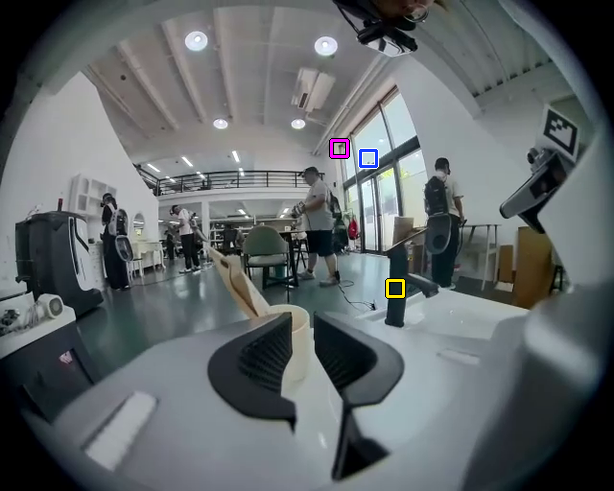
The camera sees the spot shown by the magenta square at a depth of 5.52 metres.
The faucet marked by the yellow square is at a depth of 0.26 metres.
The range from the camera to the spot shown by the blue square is 4.04 metres.
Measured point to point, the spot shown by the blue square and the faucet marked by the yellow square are 5.10 metres apart.
